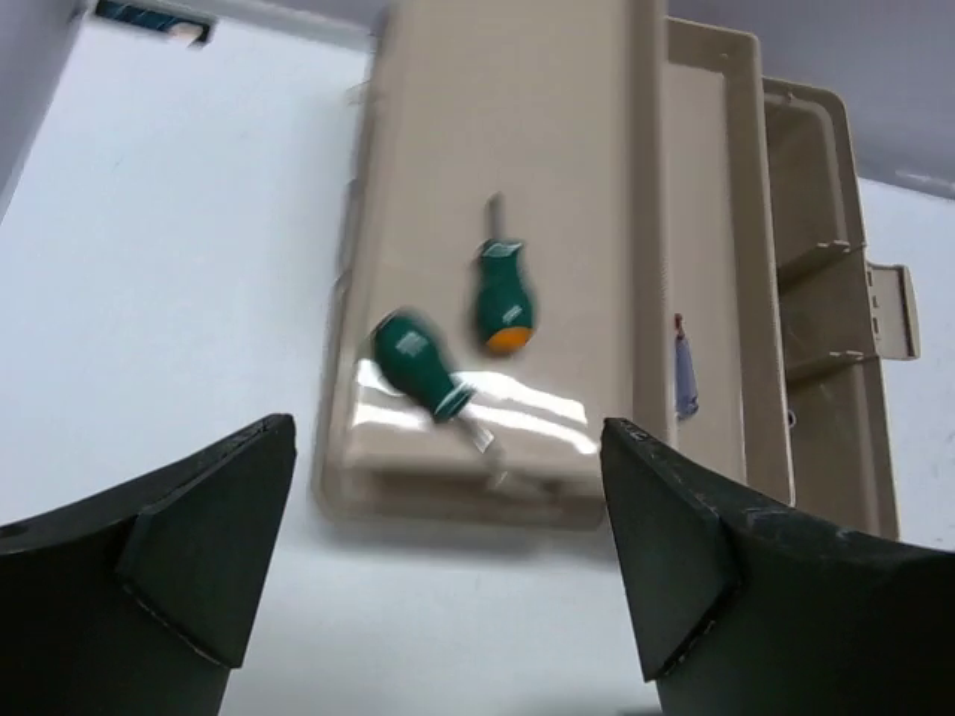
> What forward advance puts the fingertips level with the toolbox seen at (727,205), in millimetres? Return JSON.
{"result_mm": 299}
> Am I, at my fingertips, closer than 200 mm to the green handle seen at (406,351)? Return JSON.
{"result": true}
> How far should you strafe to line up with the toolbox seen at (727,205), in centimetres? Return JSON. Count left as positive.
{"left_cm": -20.5}
